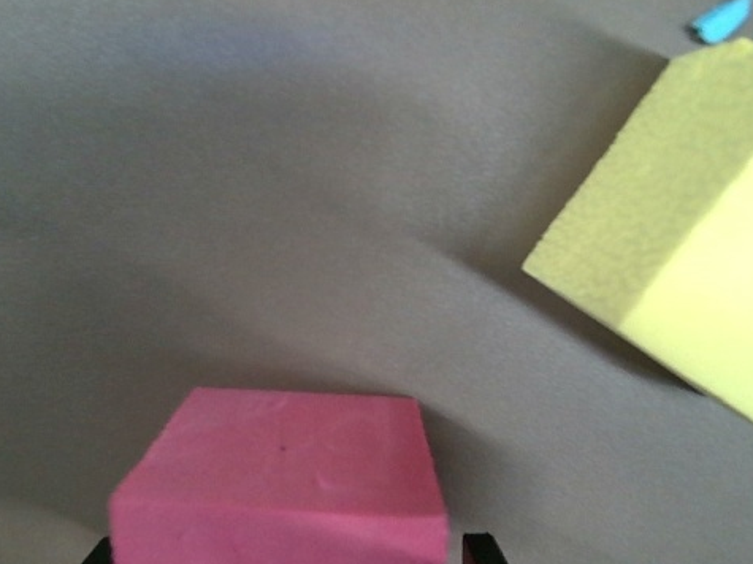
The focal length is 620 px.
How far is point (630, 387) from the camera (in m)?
0.160
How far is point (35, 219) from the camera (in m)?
0.154
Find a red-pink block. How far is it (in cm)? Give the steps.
Location: (281, 528)
Edge pixels: (113, 545), (446, 545)
Size in pixels = 446 − 113 = 333 px
Actual size ≈ 5.9 cm
Depth = focal length × actual size ÷ size in pixels = 620 × 5.9 ÷ 333 = 11.0 cm
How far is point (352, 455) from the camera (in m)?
0.127
